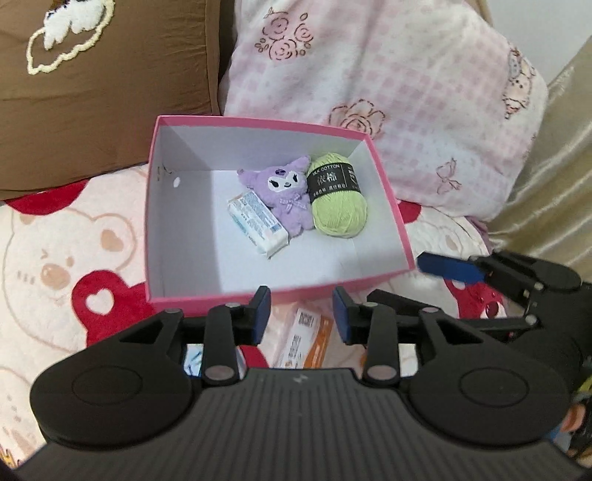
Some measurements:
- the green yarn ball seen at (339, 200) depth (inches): 14
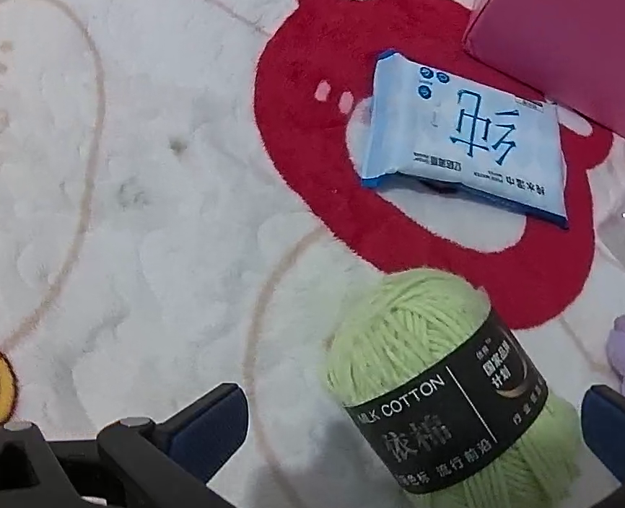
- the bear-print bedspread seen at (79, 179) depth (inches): 10
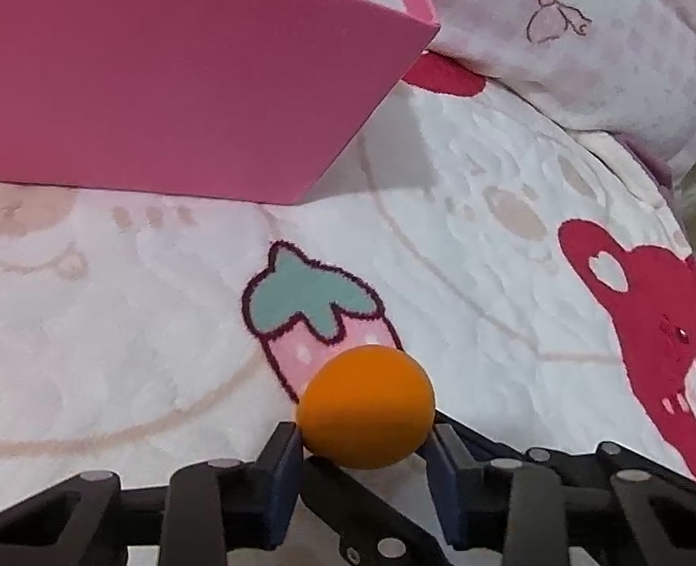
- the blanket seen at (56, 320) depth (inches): 7
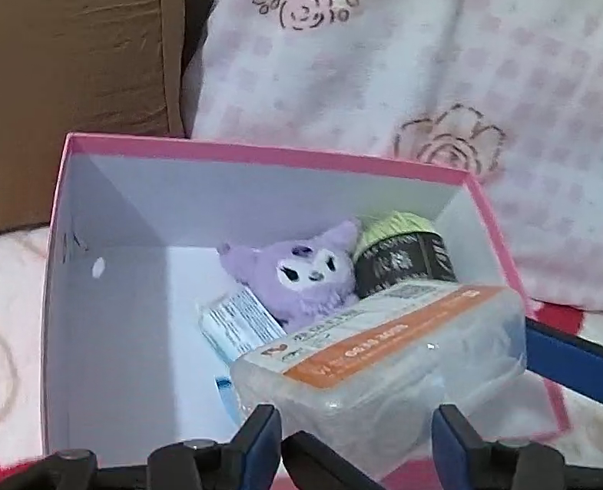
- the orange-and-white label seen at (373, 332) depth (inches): 7
